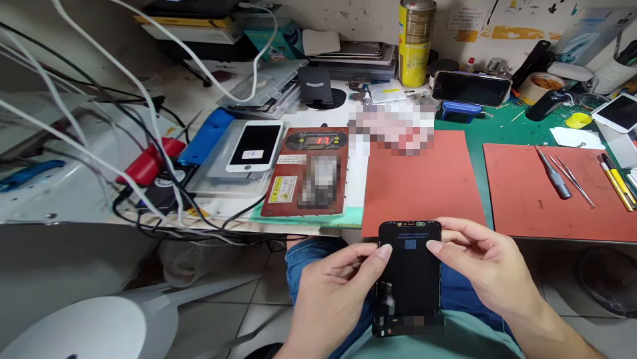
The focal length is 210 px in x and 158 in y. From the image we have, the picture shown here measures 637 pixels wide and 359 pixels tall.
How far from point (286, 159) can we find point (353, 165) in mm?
107

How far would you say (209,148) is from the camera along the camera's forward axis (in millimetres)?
458

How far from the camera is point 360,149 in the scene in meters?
0.417

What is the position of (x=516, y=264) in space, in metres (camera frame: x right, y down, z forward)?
(0.181, 0.113, 0.164)

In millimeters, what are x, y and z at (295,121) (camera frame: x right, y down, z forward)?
(-44, -151, 462)

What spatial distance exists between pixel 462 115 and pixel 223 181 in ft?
1.518

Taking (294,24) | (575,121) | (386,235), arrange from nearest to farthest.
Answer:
(386,235), (575,121), (294,24)

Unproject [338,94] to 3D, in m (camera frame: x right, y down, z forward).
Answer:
(0.037, -0.259, 0.493)

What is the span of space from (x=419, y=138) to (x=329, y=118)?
19.1cm

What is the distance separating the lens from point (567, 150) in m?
0.258

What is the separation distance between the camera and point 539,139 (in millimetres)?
289

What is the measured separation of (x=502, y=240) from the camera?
0.577ft

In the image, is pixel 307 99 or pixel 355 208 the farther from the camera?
pixel 307 99

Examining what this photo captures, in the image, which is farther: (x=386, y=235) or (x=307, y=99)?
(x=307, y=99)

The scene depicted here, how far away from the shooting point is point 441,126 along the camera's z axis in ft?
1.193

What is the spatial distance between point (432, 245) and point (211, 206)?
0.353 metres

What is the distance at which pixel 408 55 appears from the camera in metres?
0.361

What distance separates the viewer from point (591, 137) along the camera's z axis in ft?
0.822

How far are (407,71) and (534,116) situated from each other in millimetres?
312

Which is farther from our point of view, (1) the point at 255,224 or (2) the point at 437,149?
(1) the point at 255,224

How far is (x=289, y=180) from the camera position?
35.3 centimetres

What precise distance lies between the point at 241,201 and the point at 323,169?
163mm

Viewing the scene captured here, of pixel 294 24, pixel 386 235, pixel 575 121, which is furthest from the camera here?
pixel 294 24
